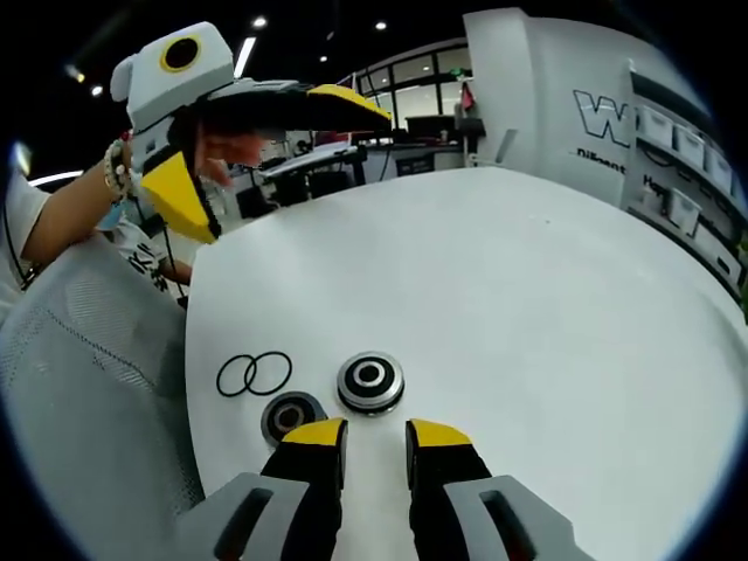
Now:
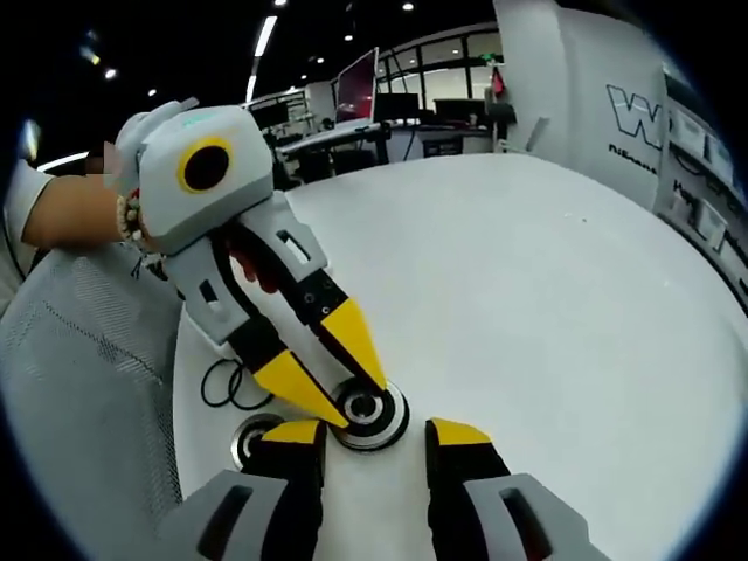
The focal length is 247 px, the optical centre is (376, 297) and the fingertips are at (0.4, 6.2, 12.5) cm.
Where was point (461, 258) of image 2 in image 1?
[438, 262]
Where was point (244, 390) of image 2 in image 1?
[260, 379]
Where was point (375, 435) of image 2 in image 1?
[378, 396]
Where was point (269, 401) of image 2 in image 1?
[285, 383]
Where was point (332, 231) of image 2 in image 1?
[317, 249]
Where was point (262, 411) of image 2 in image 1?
[281, 393]
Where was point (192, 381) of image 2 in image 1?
[207, 378]
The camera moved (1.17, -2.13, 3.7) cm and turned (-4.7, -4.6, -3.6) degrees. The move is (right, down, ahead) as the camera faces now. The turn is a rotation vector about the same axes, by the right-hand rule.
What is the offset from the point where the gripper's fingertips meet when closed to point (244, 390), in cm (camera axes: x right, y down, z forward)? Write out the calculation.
Same point in image 1: (260, 379)
Lens distortion: too large to triangulate
Estimated depth ≈ 14.9 cm
Right of the camera ≈ -9.4 cm
Down from the camera ≈ 6.6 cm
Offset = (right, down, depth) − fingertips = (-9.4, 6.6, 14.9) − (0.4, 6.2, 12.5) = (-9.8, 0.4, 2.4) cm
Between the fingers? no
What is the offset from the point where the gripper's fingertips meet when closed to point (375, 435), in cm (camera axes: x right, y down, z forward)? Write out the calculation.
Same point in image 1: (378, 396)
Lens distortion: too large to triangulate
Estimated depth ≈ 10.7 cm
Right of the camera ≈ -0.1 cm
Down from the camera ≈ 6.7 cm
Offset = (right, down, depth) − fingertips = (-0.1, 6.7, 10.7) − (0.4, 6.2, 12.5) = (-0.5, 0.5, -1.8) cm
Between the fingers? yes
